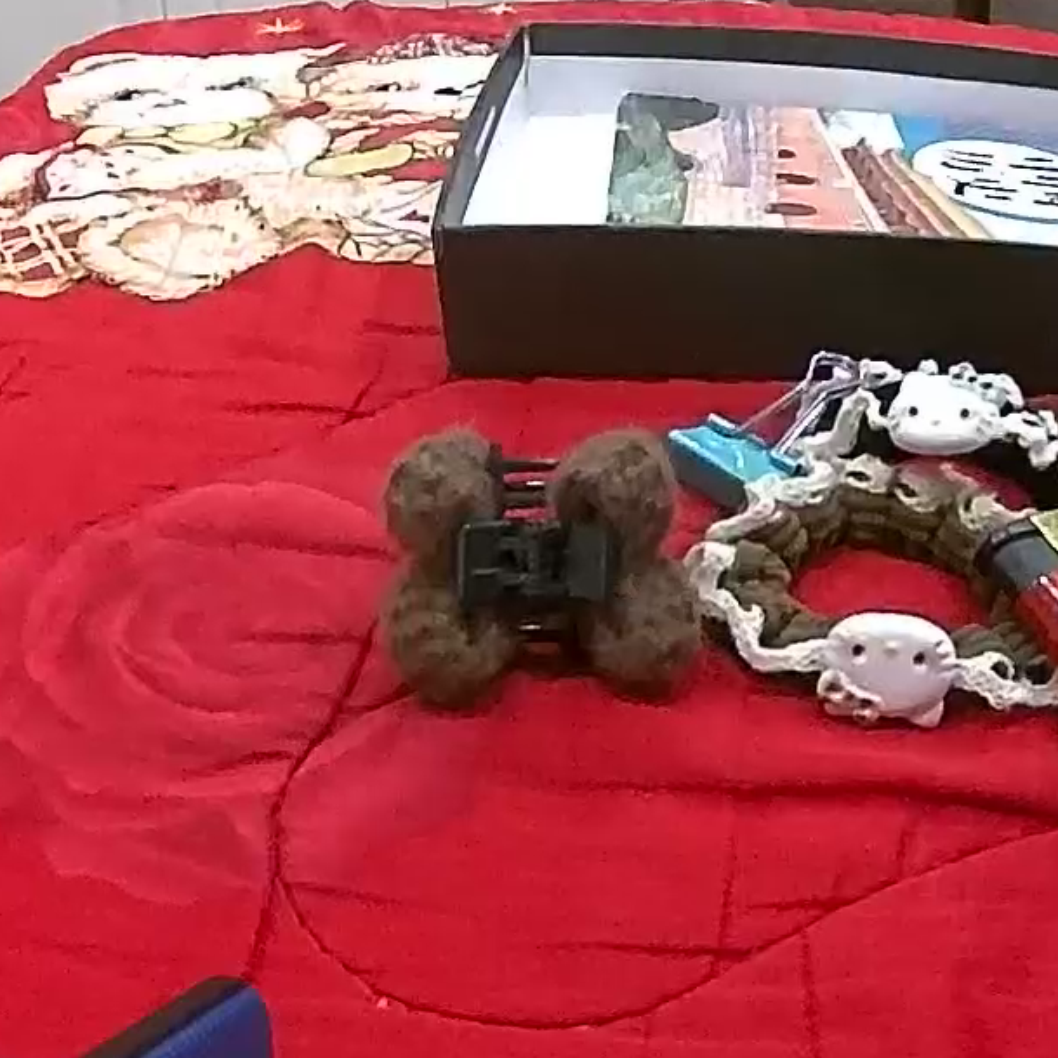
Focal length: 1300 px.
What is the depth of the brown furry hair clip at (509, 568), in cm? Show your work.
Real size ≈ 4.9 cm
Edge pixels: (402, 568), (678, 568)
Size in pixels = 678 − 402 = 276 px
Distance = focal length × real size ÷ size in pixels = 1300 × 4.9 ÷ 276 = 23.1 cm
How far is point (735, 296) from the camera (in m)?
0.306
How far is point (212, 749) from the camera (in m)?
0.219
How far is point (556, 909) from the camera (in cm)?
19.9
